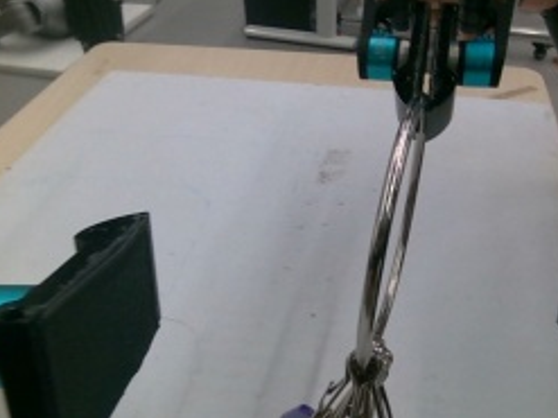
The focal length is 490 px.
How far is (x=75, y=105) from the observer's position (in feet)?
1.791

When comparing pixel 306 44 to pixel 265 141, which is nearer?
pixel 265 141

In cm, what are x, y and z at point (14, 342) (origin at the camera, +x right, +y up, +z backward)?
(-3.4, -1.7, -6.5)

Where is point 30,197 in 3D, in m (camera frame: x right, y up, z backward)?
(-0.211, 0.009, -0.431)

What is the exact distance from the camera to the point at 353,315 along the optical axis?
32.2 centimetres

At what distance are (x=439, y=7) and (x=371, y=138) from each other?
0.298m

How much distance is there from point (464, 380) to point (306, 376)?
0.308ft

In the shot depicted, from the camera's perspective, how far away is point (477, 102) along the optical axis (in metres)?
0.510

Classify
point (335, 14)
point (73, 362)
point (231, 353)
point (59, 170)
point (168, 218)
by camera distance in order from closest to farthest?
point (73, 362) → point (231, 353) → point (168, 218) → point (59, 170) → point (335, 14)

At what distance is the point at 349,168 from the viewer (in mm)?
436

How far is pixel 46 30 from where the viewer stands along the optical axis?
217.0cm

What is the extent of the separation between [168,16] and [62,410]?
2624 mm

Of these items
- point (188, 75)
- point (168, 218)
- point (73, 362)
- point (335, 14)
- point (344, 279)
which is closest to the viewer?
point (73, 362)

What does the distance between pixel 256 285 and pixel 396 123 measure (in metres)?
0.241

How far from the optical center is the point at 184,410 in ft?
0.926

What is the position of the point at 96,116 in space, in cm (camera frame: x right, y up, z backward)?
(-19.0, 9.7, -52.6)

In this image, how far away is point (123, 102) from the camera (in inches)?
21.42

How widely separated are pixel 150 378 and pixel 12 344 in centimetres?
25.2

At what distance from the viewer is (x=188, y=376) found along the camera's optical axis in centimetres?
29.8

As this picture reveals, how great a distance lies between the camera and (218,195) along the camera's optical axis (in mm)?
421

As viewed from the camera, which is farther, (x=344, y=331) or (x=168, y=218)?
(x=168, y=218)

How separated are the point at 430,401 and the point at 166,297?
0.185 metres
